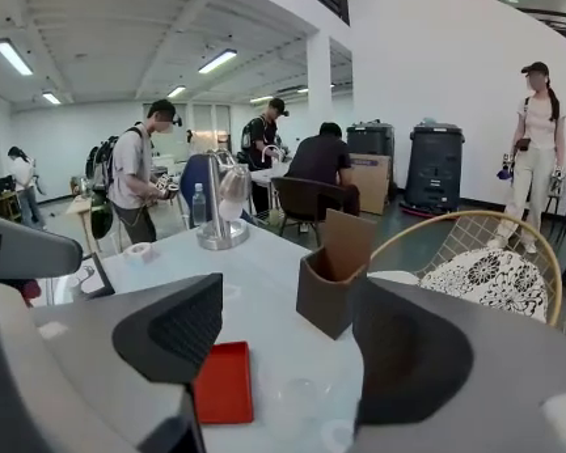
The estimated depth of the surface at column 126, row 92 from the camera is 365.2 cm.
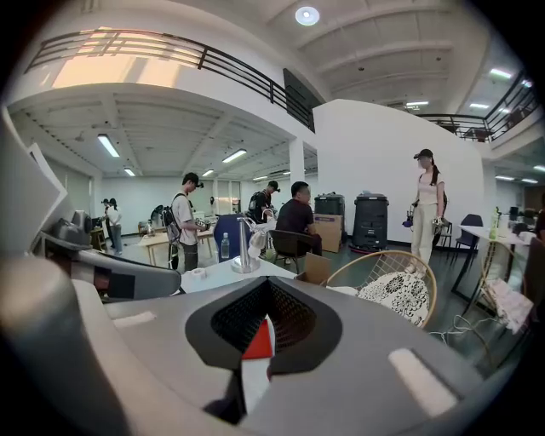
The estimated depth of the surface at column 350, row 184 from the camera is 252.7 cm.
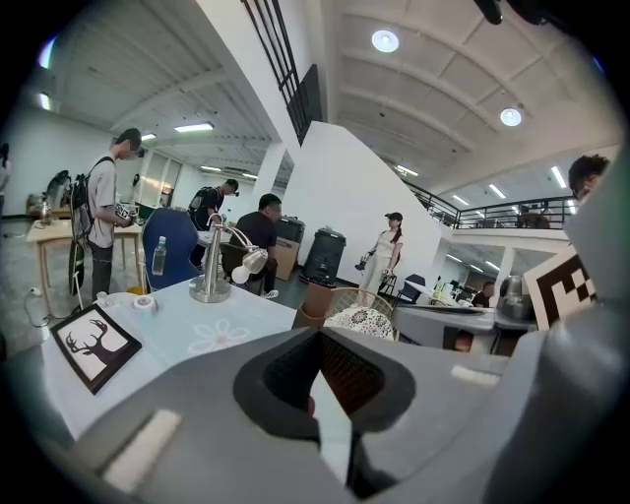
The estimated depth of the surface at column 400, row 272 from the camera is 308.6 cm.
